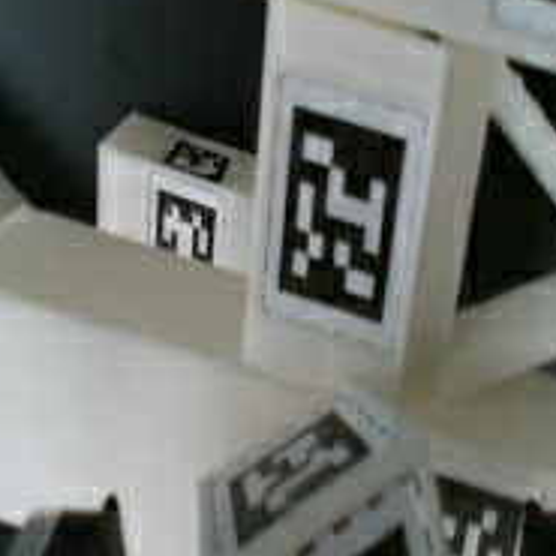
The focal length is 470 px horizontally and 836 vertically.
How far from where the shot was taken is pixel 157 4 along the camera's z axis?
0.179 m

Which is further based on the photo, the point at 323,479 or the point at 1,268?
the point at 1,268

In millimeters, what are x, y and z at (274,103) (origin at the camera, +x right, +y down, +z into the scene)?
(-1, -17, 83)

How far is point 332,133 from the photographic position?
8.3 centimetres

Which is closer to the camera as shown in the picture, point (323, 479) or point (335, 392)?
point (323, 479)

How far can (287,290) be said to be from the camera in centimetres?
9.0

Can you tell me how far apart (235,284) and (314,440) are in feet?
0.138

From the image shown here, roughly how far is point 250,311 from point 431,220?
3.6cm

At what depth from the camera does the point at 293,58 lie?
8.1 centimetres

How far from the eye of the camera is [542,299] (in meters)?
0.100

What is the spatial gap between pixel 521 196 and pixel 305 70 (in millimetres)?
129

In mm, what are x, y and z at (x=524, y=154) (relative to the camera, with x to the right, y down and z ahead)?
(47, -13, 91)

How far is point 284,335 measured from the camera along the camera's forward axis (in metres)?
0.091

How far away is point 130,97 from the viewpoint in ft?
0.612

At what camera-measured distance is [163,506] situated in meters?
0.099

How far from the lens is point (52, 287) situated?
0.098 m

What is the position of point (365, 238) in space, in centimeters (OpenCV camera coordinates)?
(1.6, -0.4, 8.6)

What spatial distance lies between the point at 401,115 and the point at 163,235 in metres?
0.104

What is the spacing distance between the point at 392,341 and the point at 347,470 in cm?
3.0

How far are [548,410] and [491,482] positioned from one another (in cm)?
2.3

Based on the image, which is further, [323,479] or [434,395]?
[434,395]
